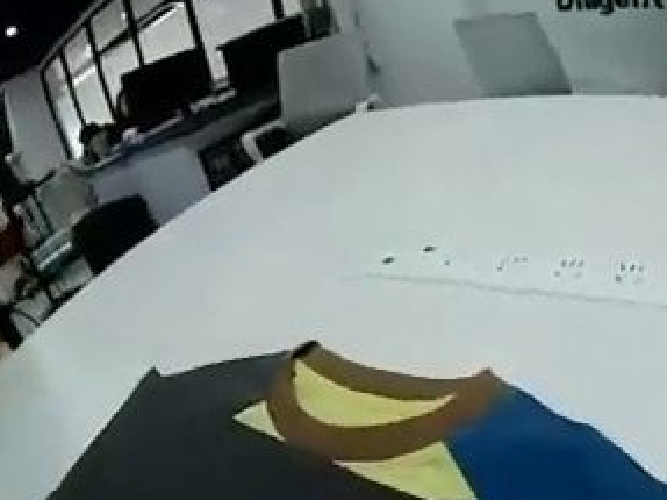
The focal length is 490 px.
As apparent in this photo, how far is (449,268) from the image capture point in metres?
0.220

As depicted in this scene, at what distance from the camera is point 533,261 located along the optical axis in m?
0.214

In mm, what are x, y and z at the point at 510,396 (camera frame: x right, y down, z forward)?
(60, 50, 156)

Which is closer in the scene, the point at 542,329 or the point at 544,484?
the point at 544,484

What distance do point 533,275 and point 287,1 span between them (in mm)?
2293

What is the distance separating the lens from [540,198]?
26.1 centimetres

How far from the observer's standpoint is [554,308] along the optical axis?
0.186 m

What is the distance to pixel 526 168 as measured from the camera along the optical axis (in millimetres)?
297

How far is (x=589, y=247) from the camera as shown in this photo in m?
0.218

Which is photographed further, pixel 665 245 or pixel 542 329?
pixel 665 245

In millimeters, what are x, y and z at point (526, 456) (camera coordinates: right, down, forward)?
(59, 65, 135)

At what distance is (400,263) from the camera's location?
234mm

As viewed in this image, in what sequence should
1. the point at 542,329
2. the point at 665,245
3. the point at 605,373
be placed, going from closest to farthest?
the point at 605,373
the point at 542,329
the point at 665,245

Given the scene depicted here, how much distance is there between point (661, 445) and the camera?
0.125 meters

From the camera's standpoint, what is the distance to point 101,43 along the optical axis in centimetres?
238.2

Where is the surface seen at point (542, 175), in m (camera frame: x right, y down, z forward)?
(0.127, -0.050, 0.284)

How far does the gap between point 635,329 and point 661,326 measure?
1.3 cm

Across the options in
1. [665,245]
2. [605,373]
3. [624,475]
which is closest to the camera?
[624,475]

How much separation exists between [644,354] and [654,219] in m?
0.113

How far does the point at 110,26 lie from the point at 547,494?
2.933 meters

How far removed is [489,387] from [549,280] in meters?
0.068

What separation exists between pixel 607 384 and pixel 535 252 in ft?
0.277
